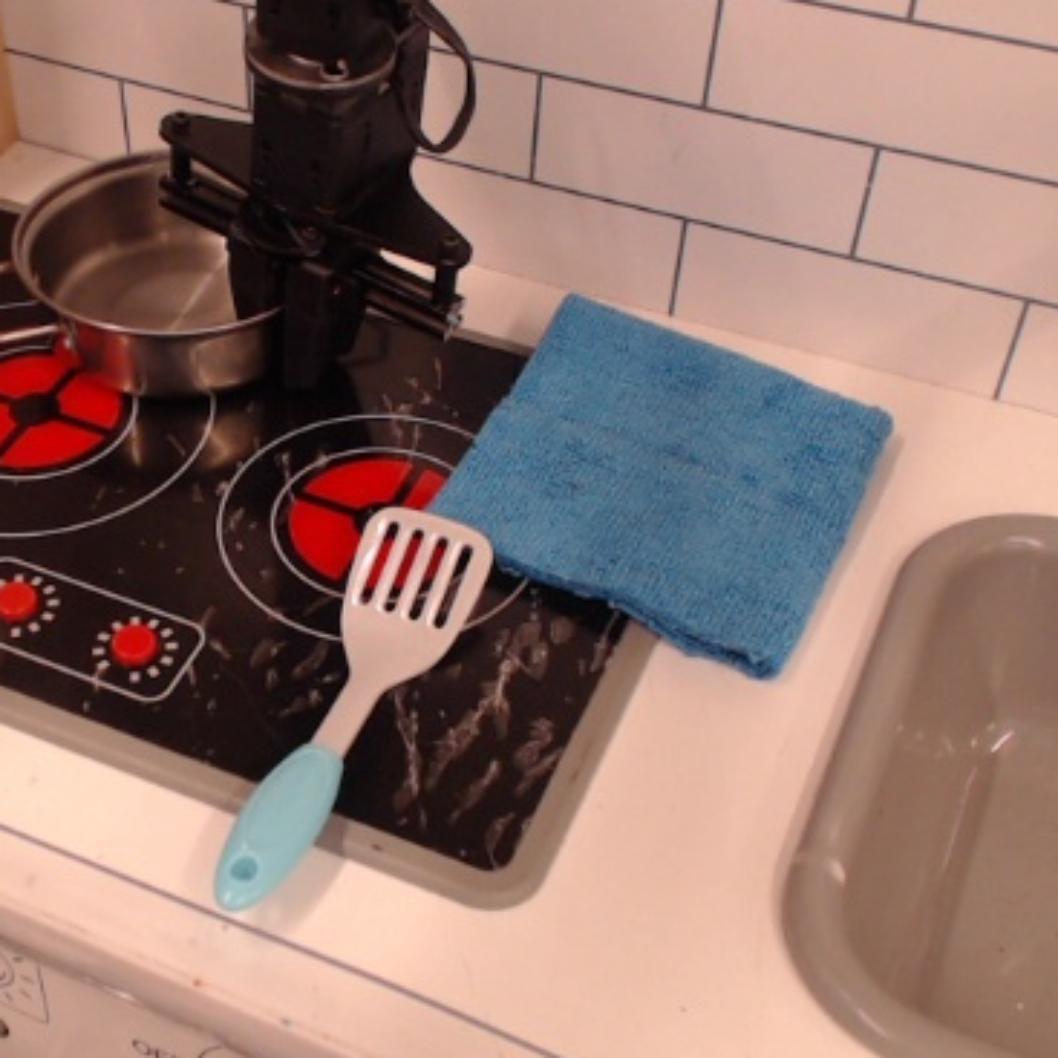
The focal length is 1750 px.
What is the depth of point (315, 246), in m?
0.498
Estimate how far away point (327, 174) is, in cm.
46.7
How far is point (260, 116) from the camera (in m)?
0.468
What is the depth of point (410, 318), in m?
0.490
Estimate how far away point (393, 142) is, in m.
0.485
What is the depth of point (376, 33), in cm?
45.1
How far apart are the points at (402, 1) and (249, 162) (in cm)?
7.5
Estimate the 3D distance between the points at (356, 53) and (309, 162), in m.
0.036
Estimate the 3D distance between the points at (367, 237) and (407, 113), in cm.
3.9
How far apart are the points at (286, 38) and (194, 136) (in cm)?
6.3
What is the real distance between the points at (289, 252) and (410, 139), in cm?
4.6
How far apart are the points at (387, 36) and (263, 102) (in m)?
0.037
